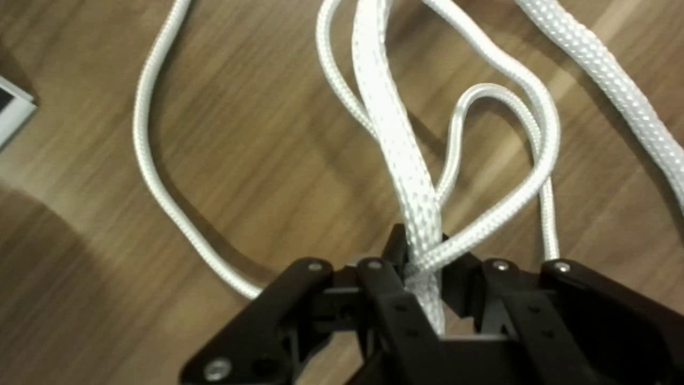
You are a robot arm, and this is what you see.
Of the point at (218, 160) and the point at (506, 330), which has the smaller depth? Answer in JSON.
Answer: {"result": "point at (506, 330)"}
Need to know if the point at (54, 98) is further from the camera than the point at (487, 265). Answer in JSON.
Answer: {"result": true}
How far away does the point at (422, 328) sit from the point where this was shot (inches)? Answer in JSON.
Answer: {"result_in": 3.5}
How far away from the viewer does the point at (257, 140) sit (inches)? Answer in JSON.
Answer: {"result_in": 7.6}
Say the depth of the point at (443, 92). Answer in inches. Answer in JSON.
Answer: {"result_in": 8.1}
Give me the direct distance from the point at (443, 92) to the point at (54, 98). Answer in inches. Answer in JSON.
Answer: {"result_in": 7.3}
